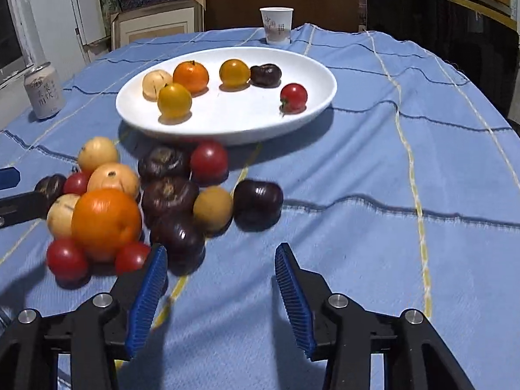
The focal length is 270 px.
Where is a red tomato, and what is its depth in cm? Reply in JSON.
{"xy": [209, 157], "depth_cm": 20.5}
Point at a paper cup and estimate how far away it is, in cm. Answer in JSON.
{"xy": [277, 20], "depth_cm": 48.6}
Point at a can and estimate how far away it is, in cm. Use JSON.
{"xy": [42, 85], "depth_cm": 34.9}
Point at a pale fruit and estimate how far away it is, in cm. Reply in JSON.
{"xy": [98, 151], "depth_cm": 21.4}
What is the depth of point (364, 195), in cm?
18.0
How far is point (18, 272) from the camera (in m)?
0.158
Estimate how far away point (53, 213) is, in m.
0.167
